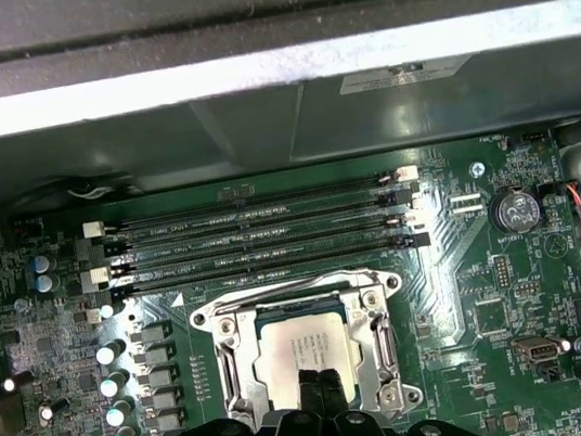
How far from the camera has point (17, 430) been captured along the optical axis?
0.20 m

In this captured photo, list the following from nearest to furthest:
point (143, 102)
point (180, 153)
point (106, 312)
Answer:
1. point (143, 102)
2. point (180, 153)
3. point (106, 312)

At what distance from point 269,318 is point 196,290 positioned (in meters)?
0.04

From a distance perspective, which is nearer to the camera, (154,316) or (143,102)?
(143,102)

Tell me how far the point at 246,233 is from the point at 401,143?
8.5 cm

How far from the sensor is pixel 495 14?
0.200 feet

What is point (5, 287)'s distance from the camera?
203 mm

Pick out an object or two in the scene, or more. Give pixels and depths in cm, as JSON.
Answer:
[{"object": "coin battery", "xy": [514, 210], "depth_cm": 20.6}, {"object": "cpu cover", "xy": [384, 340], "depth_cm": 20.1}]

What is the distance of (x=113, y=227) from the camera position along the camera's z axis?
0.20 m

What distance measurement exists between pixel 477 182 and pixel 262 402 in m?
0.15

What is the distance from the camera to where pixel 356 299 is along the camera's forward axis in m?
0.20

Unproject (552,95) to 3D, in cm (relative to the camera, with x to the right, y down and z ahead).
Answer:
(9.8, -4.6, 15.9)

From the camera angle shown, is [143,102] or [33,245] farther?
[33,245]

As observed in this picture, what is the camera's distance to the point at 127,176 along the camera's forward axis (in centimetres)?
17.8

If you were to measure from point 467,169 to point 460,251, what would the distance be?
0.133 feet

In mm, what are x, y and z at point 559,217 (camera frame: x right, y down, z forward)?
(135, 0, 213)

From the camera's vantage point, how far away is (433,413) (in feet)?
0.68

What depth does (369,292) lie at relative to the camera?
0.20 m
